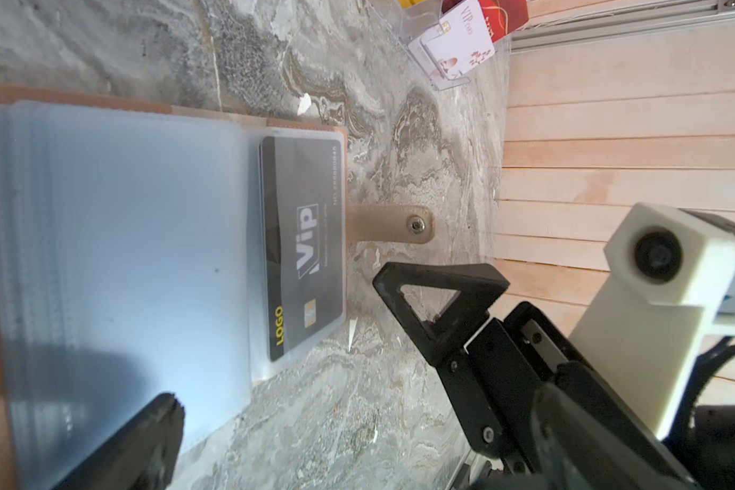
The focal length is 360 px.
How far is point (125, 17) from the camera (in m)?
0.104
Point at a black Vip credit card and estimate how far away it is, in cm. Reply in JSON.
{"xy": [303, 163], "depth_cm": 15.8}
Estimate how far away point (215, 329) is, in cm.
12.3
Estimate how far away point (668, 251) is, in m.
0.142
